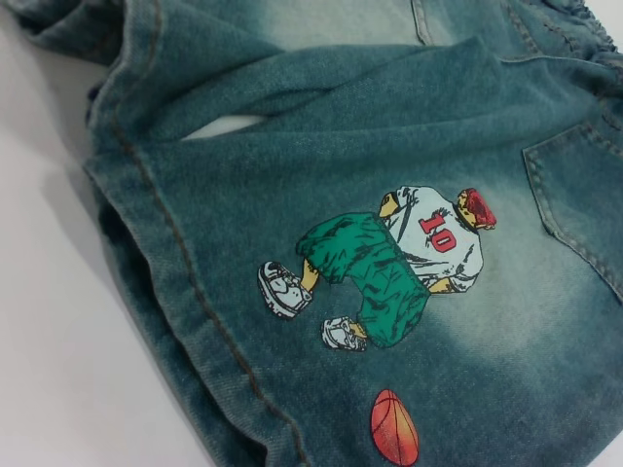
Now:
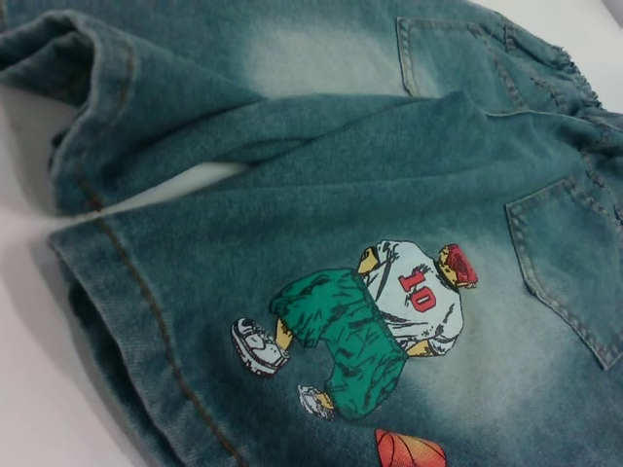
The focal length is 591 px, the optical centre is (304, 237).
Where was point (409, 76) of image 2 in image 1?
[422, 27]
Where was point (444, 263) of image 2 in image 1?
[463, 206]
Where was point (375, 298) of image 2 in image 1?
[397, 239]
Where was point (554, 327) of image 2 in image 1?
[572, 265]
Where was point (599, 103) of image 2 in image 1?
[614, 47]
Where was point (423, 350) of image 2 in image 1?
[445, 287]
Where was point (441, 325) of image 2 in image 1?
[461, 264]
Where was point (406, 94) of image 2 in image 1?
[420, 44]
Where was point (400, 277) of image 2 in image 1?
[420, 220]
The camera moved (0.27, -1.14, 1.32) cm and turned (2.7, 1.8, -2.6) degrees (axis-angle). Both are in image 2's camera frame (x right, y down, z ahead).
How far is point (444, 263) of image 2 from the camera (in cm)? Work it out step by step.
Match in image 1: (463, 206)
Lens distortion: small
With the camera's turn undone = (463, 206) rotated by (-2.7, -1.8, 2.6) degrees = (444, 241)
Disparity in y = 241 - 263 = -22 px
Pixels from centre = 241 - 237 = 4 px
Depth = (focal length * move down - pixels from centre * move ahead) / disparity = (591 * (-1.14) - 4 * 1.32) / (-22) = (-673.74 - 5.28) / (-22) = -679.02 / (-22) = 30.9 cm
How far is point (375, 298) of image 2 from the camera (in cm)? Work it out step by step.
Match in image 1: (397, 239)
Lens distortion: small
With the camera's turn undone = (397, 239) rotated by (-2.7, -1.8, 2.6) degrees = (377, 271)
Disparity in y = 271 - 298 = -27 px
Pixels from centre = 271 - 237 = 34 px
Depth = (focal length * move down - pixels from centre * move ahead) / disparity = (591 * (-1.14) - 34 * 1.32) / (-27) = (-673.74 - 44.88) / (-27) = -718.62 / (-27) = 26.6 cm
